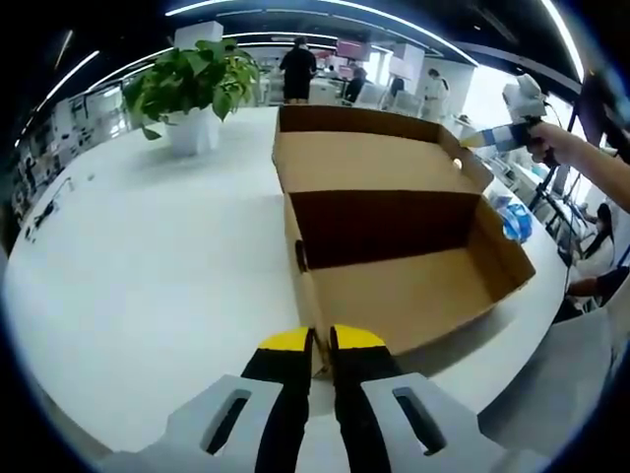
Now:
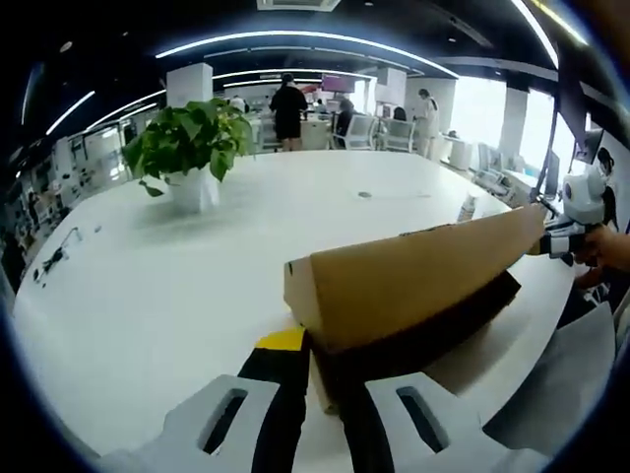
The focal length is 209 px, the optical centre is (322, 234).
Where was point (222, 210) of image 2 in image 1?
[220, 154]
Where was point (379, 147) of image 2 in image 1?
hidden
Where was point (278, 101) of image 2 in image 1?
[288, 62]
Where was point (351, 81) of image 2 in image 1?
[367, 50]
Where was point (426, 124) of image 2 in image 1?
[438, 103]
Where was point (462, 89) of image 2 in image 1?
[479, 77]
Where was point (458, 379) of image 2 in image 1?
[459, 355]
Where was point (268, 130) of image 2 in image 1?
[275, 90]
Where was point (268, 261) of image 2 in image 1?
[263, 203]
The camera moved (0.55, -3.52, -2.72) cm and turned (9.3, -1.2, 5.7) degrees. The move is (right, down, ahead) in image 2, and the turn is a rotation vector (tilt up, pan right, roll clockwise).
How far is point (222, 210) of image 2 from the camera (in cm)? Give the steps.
Match in image 1: (220, 154)
Lens distortion: too large to triangulate
Depth by eye ≈ 50.0 cm
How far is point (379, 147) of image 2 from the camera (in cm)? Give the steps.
Match in image 1: hidden, so can't triangulate
Depth by eye ≈ 304.6 cm
